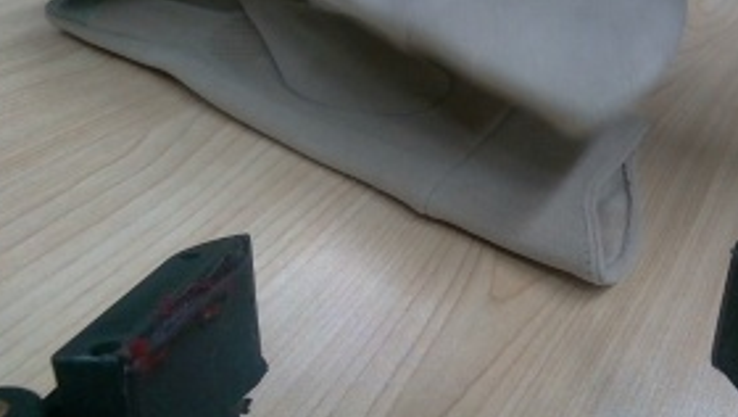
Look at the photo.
Hey, which is nearer the camera, the surface at (230, 336) or the table at (349, 267)?

surface at (230, 336)

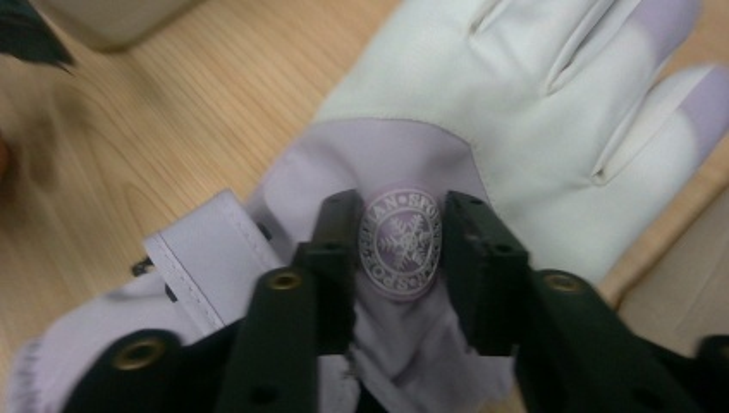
Hey, which is nearer the camera, the surface at (110, 376) or the surface at (64, 176)?

surface at (110, 376)

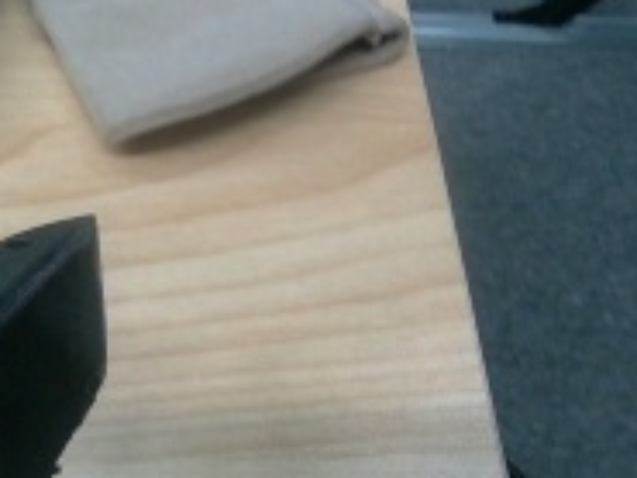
Hey, which is nearer the camera, the surface at (442, 435) or the surface at (273, 104)?

surface at (442, 435)

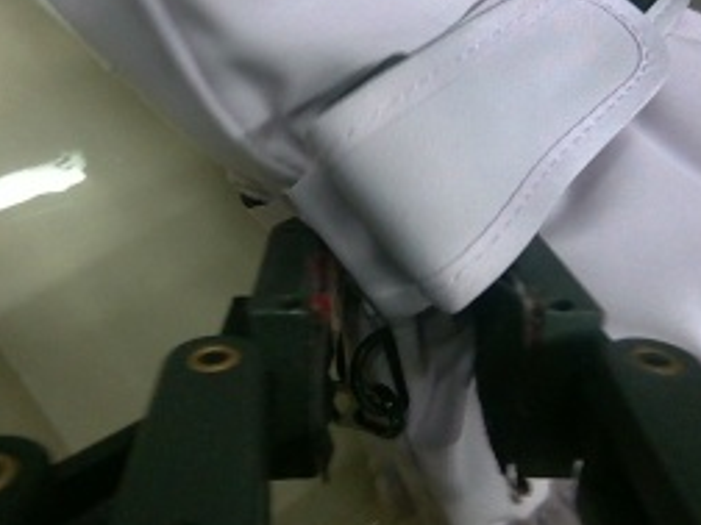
Hey, which is nearer the camera, the lilac cuff strap at (477, 176) or the surface at (59, 268)?

lilac cuff strap at (477, 176)

